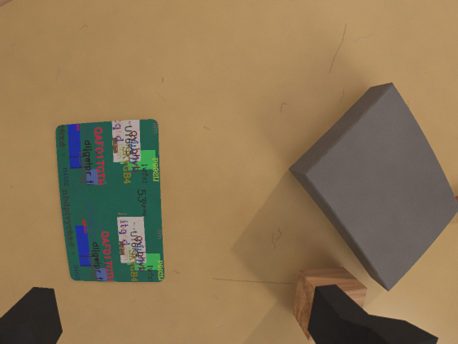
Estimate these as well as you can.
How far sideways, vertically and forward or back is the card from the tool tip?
left 3.7 centimeters, up 3.0 centimeters, forward 5.8 centimeters
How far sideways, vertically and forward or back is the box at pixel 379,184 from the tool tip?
right 9.6 centimeters, up 4.2 centimeters, forward 3.6 centimeters
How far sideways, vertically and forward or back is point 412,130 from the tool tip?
right 11.7 centimeters, up 7.1 centimeters, forward 3.6 centimeters
